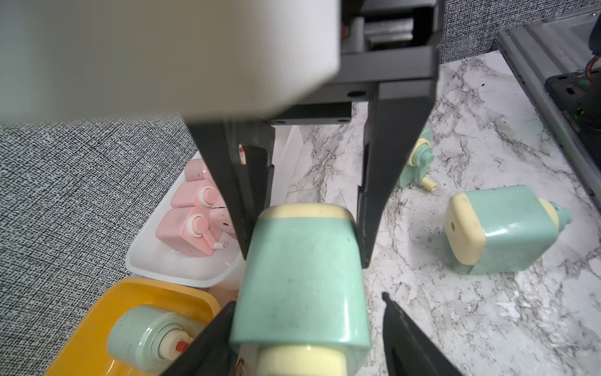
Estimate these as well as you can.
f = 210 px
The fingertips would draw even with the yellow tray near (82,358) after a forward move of 9.7 centimeters.
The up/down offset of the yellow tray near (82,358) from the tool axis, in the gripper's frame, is 23.0 centimeters down.
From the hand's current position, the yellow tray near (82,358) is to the left.
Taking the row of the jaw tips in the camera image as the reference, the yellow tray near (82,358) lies below it.
